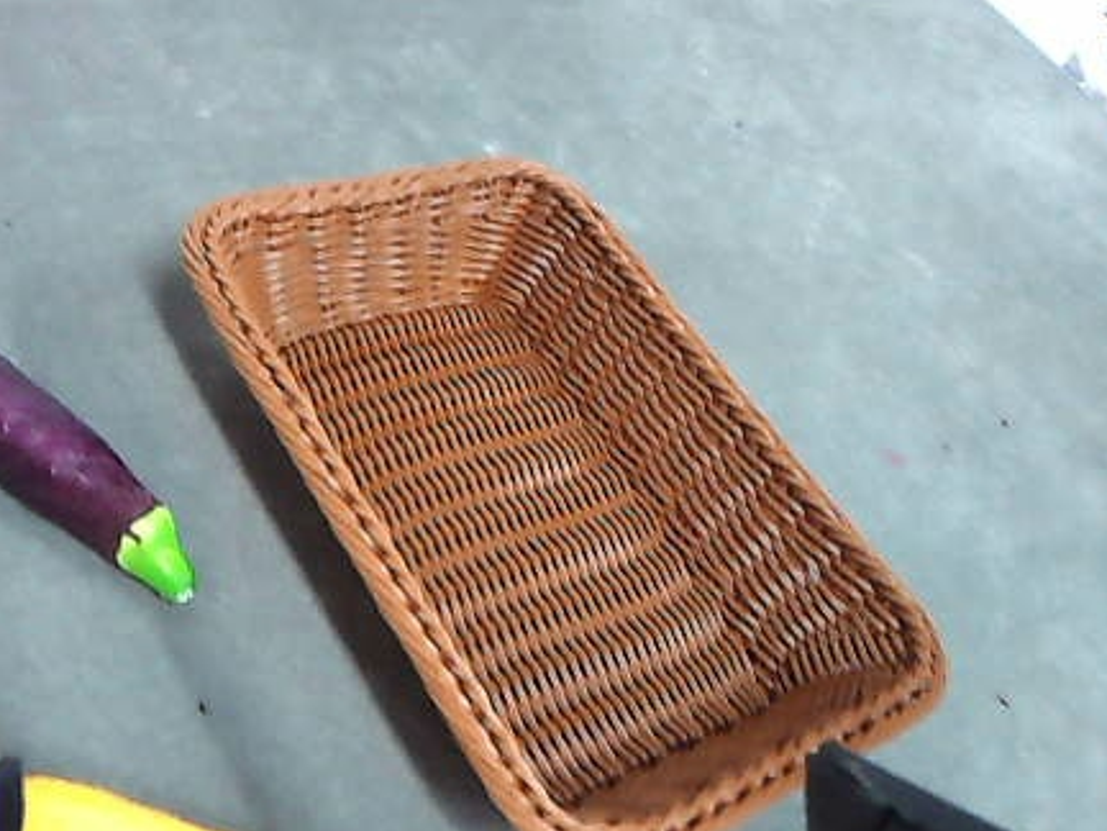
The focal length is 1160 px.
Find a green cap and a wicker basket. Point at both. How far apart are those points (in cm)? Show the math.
Green cap: pixel (152, 552), depth ~ 40.8 cm
Wicker basket: pixel (641, 614), depth ~ 46.7 cm
Gap in the image plane ~ 18.5 cm
Depth gap = 46.7 - 40.8 = 5.9 cm
Straight-line distance = sqrt(gap in the image plane**2 + depth gap**2) = sqrt(18.5**2 + 5.9**2) = 19.4 cm
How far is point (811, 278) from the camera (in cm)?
65.7
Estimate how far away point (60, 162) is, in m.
0.536
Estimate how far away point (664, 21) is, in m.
0.780
